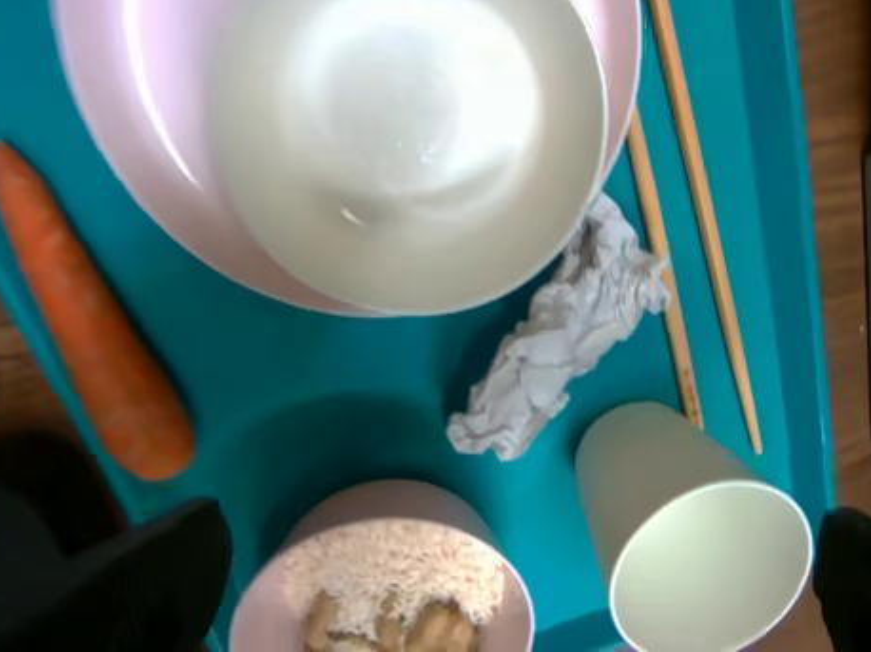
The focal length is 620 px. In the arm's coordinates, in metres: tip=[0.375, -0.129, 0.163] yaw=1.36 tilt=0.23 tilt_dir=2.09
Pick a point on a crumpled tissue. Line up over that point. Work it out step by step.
Crumpled tissue: pixel (552, 339)
Where the gripper would land: (462, 311)
Gap right in the image: about 0.033 m
Gap up in the image: about -0.015 m
Image right, in the arm's axes = (cos(yaw), sin(yaw)) = (cos(1.36), sin(1.36)) = (0.209, 0.978)
Image up, in the arm's axes = (-sin(yaw), cos(yaw)) = (-0.978, 0.209)
Move = gap right * image right + gap up * image up = 0.033 * (0.209, 0.978) + (-0.015) * (-0.978, 0.209) = (0.022, 0.029) m
New position = tip + move = (0.375, -0.129) + (0.022, 0.029) = (0.397, -0.100) m
Distance to move = sqrt(0.022^2 + 0.029^2) = 0.036 m
Lined up to begin with (within 0.02 m)? 0.036 >= 0.02, so no
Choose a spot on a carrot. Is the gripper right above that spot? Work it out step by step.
Carrot: pixel (86, 339)
Where the gripper would land: (462, 311)
Gap right in the image: about -0.130 m
Gap up in the image: about -0.014 m
Image right, in the arm's axes = (cos(yaw), sin(yaw)) = (cos(1.36), sin(1.36)) = (0.209, 0.978)
Image up, in the arm's axes = (-sin(yaw), cos(yaw)) = (-0.978, 0.209)
Move = gap right * image right + gap up * image up = -0.130 * (0.209, 0.978) + (-0.014) * (-0.978, 0.209) = (-0.013, -0.130) m
New position = tip + move = (0.375, -0.129) + (-0.013, -0.130) = (0.362, -0.259) m
Distance to move = sqrt((-0.013)^2 + (-0.130)^2) = 0.131 m
Lined up (within 0.02 m)? 0.131 >= 0.02, so no
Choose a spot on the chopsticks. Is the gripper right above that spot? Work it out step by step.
Chopsticks: pixel (702, 215)
Where the gripper would land: (462, 311)
Gap right in the image: about 0.104 m
Gap up in the image: about 0.022 m
Image right, in the arm's axes = (cos(yaw), sin(yaw)) = (cos(1.36), sin(1.36)) = (0.209, 0.978)
Image up, in the arm's axes = (-sin(yaw), cos(yaw)) = (-0.978, 0.209)
Move = gap right * image right + gap up * image up = 0.104 * (0.209, 0.978) + 0.022 * (-0.978, 0.209) = (0.000, 0.106) m
New position = tip + move = (0.375, -0.129) + (0.000, 0.106) = (0.375, -0.023) m
Distance to move = sqrt(0.000^2 + 0.106^2) = 0.106 m
Lined up (within 0.02 m)? 0.106 >= 0.02, so no
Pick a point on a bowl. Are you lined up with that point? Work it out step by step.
Bowl: pixel (398, 139)
Where the gripper would land: (462, 311)
Gap right in the image: about -0.020 m
Gap up in the image: about 0.053 m
Image right, in the arm's axes = (cos(yaw), sin(yaw)) = (cos(1.36), sin(1.36)) = (0.209, 0.978)
Image up, in the arm's axes = (-sin(yaw), cos(yaw)) = (-0.978, 0.209)
Move = gap right * image right + gap up * image up = -0.020 * (0.209, 0.978) + 0.053 * (-0.978, 0.209) = (-0.056, -0.008) m
New position = tip + move = (0.375, -0.129) + (-0.056, -0.008) = (0.319, -0.137) m
Distance to move = sqrt((-0.056)^2 + (-0.008)^2) = 0.057 m
Lined up (within 0.02 m)? 0.057 >= 0.02, so no
